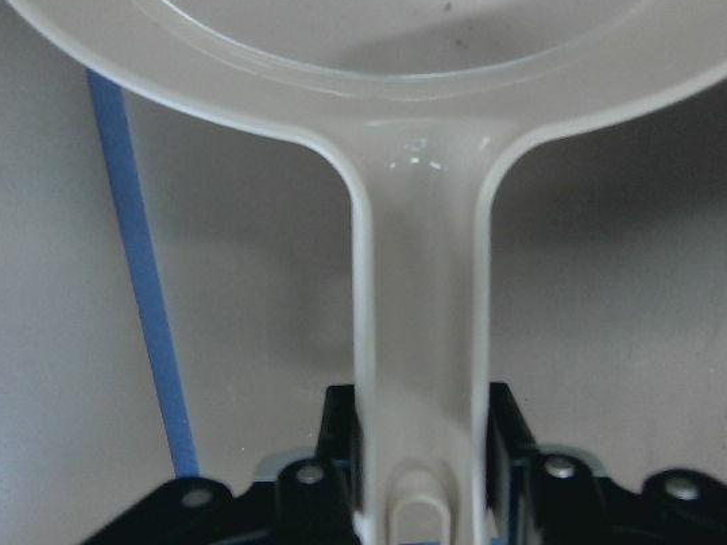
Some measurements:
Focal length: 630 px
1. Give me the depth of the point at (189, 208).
0.216 meters
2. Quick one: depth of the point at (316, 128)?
0.143 meters
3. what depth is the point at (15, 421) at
0.247 meters
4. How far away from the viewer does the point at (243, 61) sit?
0.178 meters
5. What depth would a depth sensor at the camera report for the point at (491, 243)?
0.221 meters
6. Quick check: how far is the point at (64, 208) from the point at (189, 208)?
0.042 meters
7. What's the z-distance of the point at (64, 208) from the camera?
0.215 meters
